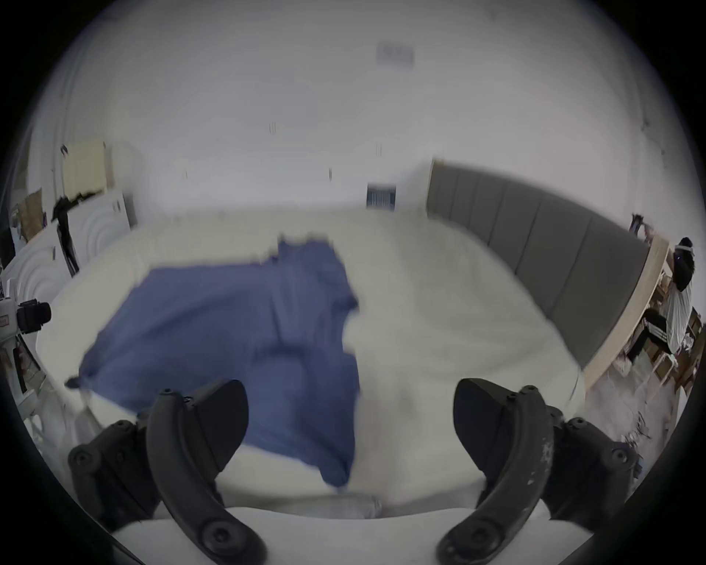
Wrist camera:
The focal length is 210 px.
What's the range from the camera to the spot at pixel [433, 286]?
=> 0.49 m
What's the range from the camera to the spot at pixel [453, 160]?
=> 1.08 m
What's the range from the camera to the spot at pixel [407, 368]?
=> 0.31 m
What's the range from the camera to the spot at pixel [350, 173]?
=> 1.10 m
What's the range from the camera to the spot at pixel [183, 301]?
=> 0.38 m
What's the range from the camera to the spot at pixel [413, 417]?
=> 0.24 m
